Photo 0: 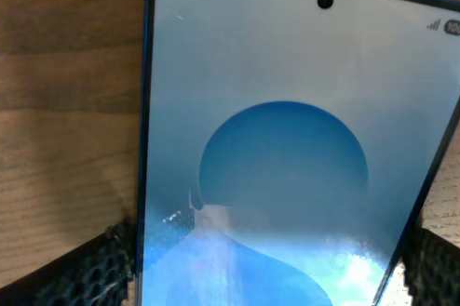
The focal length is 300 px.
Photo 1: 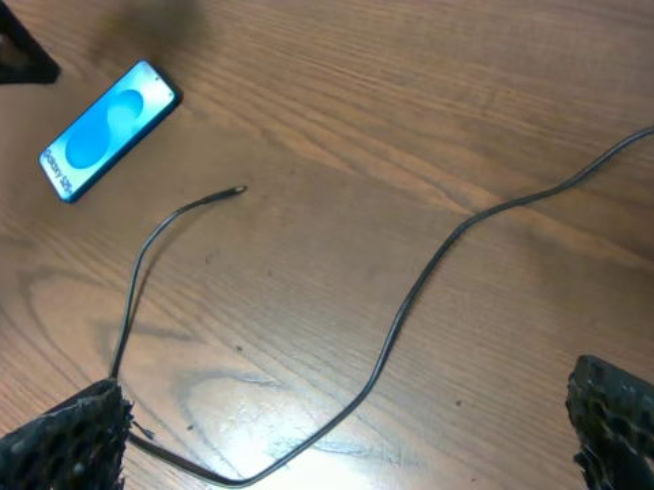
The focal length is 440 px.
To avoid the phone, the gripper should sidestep right.
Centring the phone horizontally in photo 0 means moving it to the left.
